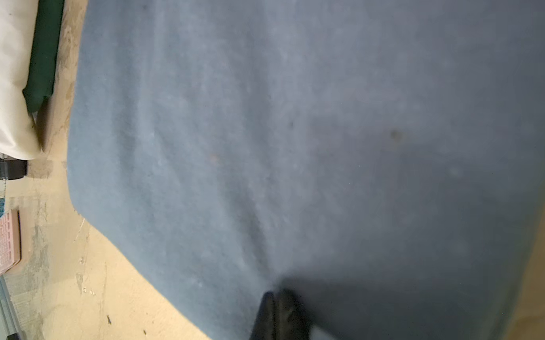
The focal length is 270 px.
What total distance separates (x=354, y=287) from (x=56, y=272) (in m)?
0.329

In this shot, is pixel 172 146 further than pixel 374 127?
Yes

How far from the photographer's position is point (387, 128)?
68mm

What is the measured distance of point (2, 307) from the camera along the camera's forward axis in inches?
18.97

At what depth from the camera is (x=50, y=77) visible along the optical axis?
27.9 cm

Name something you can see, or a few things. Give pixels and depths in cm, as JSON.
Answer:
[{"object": "cloth", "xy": [311, 88], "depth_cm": 7.7}]

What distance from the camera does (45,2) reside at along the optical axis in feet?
0.823

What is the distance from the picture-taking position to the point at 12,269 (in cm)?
42.9

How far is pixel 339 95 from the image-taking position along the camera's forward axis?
0.072 metres

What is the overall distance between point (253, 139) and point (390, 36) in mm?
49

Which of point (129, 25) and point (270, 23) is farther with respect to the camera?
point (129, 25)

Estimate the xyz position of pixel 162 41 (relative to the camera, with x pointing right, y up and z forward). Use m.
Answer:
(-0.047, 0.052, 0.113)

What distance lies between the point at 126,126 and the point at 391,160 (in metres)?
0.126

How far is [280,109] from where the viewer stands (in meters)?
0.083

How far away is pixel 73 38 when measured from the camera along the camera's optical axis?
0.810 ft

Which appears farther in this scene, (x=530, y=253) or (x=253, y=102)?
(x=253, y=102)

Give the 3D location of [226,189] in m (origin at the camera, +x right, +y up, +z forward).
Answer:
(-0.017, -0.007, 0.099)

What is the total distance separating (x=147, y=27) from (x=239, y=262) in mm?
106
